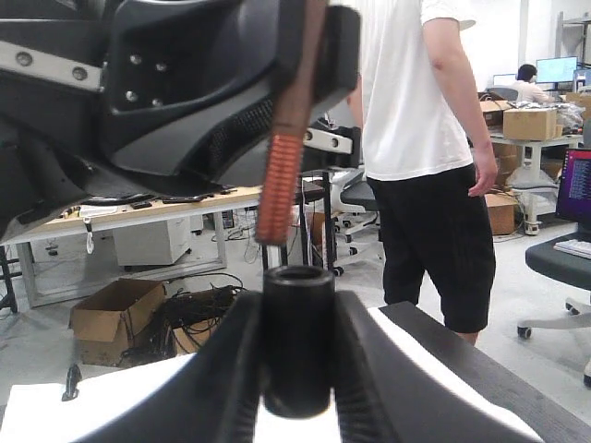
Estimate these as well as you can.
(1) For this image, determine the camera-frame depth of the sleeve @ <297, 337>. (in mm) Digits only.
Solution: 104
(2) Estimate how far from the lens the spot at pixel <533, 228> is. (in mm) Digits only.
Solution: 3027
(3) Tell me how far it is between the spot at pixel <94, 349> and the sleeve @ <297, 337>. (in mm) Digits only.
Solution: 2109
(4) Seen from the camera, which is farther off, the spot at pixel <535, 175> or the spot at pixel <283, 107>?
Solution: spot at pixel <535, 175>
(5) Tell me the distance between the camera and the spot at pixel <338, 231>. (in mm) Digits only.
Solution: 3239
